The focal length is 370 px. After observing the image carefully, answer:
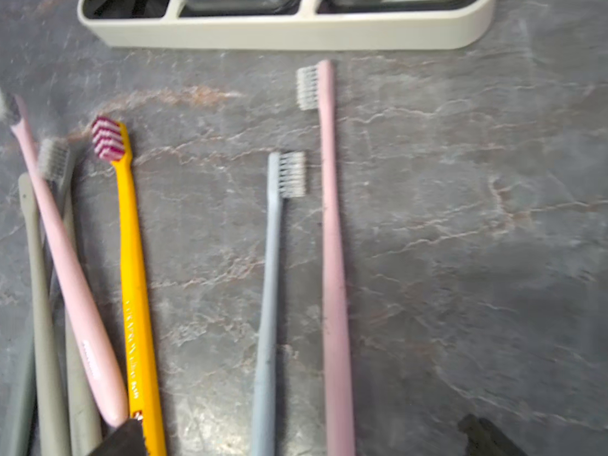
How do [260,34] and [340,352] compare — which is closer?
[340,352]

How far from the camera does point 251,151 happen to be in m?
0.19

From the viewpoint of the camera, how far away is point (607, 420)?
0.12 m

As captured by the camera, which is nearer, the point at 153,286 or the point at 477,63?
the point at 477,63

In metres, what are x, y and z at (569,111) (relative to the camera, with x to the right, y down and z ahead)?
(0.103, -0.042, 0.144)

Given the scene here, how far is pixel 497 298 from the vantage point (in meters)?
0.14

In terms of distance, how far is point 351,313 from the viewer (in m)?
0.15

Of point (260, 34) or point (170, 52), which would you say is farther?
point (170, 52)

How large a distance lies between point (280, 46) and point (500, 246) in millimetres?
135

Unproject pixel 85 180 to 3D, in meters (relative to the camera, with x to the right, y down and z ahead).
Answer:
(-0.130, -0.026, 0.218)

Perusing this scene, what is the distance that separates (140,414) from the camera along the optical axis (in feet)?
0.54

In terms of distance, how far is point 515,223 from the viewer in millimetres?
142

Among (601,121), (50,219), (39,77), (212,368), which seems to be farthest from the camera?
(39,77)

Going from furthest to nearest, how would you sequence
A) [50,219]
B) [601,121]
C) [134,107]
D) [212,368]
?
1. [134,107]
2. [50,219]
3. [212,368]
4. [601,121]

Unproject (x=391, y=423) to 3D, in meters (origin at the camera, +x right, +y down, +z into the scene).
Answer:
(0.034, 0.070, 0.141)

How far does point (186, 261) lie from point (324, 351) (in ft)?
0.27

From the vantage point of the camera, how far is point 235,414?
0.528 feet

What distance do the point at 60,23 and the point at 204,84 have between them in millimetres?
138

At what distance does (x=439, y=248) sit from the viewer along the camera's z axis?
149mm

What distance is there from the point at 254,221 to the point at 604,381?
0.15 meters

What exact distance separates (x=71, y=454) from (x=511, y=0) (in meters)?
0.28

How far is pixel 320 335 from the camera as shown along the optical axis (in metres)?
0.16

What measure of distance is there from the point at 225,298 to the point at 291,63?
0.11 m
